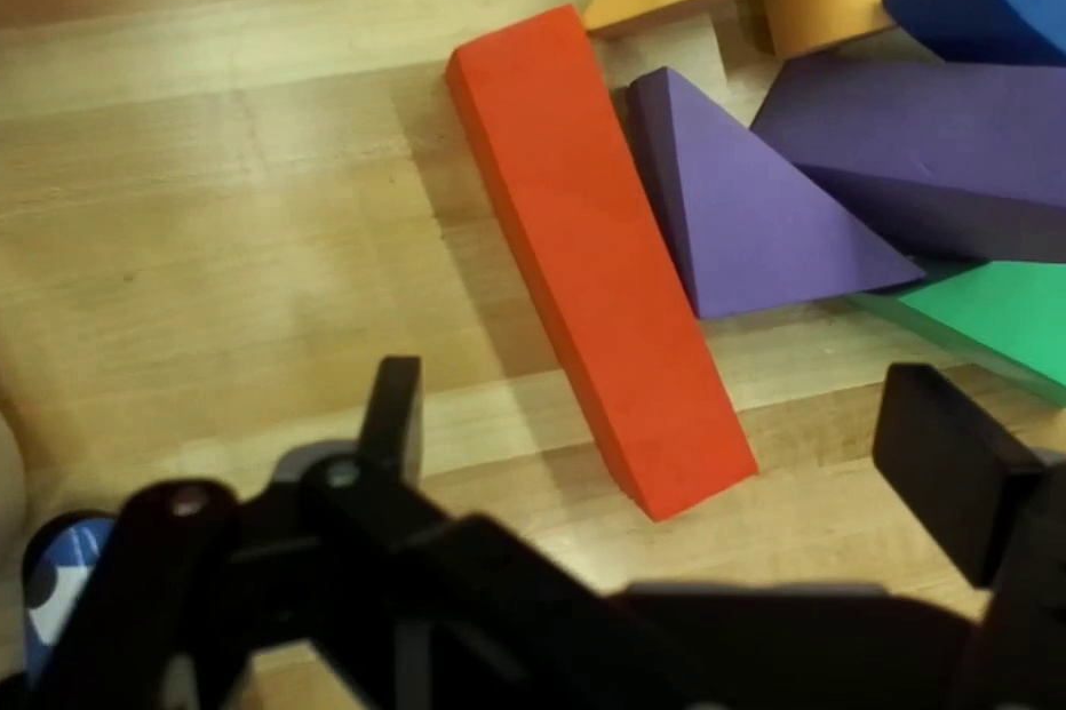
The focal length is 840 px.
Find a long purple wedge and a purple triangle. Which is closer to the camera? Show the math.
Long purple wedge: at (1013, 156), depth ≈ 21.2 cm
Purple triangle: at (762, 207), depth ≈ 24.6 cm
Compare the depths: 21.2 < 24.6
Closer to the camera: long purple wedge
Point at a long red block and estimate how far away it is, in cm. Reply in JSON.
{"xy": [607, 264], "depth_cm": 24.0}
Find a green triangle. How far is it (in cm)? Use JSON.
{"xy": [1059, 333], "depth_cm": 26.4}
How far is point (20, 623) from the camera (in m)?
0.257
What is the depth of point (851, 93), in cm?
25.6
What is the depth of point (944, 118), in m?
0.229
